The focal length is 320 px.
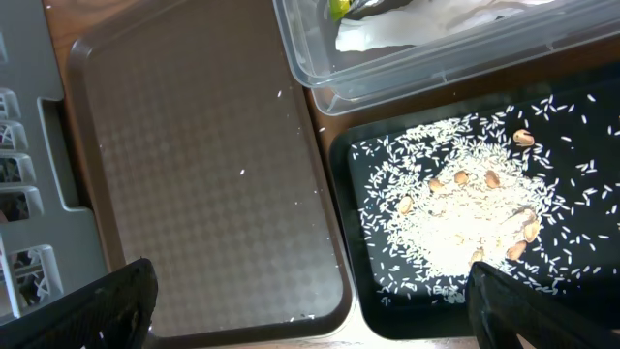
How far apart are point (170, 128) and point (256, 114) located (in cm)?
11.2

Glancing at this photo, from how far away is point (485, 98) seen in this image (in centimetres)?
26.9

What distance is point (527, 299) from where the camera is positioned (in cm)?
7.0

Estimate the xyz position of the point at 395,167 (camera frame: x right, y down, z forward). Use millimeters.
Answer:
(84, -6, 298)

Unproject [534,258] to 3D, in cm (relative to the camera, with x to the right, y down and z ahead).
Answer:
(19.3, 7.2, 26.5)

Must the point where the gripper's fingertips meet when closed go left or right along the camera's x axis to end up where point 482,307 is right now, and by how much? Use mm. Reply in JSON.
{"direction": "right", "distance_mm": 49}

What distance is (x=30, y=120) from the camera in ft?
1.251

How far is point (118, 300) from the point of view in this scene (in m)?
0.078

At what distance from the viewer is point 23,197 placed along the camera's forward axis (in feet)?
1.175

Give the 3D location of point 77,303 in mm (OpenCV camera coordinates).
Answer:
(-49, 28, 66)

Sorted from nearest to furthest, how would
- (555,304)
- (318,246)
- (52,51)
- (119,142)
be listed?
(555,304), (318,246), (119,142), (52,51)

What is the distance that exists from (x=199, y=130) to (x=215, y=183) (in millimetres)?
64

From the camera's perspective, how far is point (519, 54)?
26.3 centimetres

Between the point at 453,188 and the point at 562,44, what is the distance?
144mm

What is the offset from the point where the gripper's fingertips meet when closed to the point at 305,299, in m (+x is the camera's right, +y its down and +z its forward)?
(-0.001, 0.097, 0.233)

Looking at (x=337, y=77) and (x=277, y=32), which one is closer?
(x=337, y=77)

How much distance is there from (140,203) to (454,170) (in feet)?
1.171

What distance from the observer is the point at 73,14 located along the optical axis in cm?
41.8

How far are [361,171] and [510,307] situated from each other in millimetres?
235

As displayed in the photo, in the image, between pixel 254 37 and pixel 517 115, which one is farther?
pixel 254 37

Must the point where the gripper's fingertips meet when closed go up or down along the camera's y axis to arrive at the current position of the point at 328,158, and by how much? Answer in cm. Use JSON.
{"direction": "up", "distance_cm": 4.9}

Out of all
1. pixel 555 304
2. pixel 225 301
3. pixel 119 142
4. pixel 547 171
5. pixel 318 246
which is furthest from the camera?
pixel 119 142

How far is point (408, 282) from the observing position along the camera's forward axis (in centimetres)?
29.8

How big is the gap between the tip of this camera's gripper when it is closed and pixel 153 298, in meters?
0.047

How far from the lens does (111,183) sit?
0.401 metres

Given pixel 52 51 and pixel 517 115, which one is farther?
pixel 52 51

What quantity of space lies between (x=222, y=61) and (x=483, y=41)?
0.256m
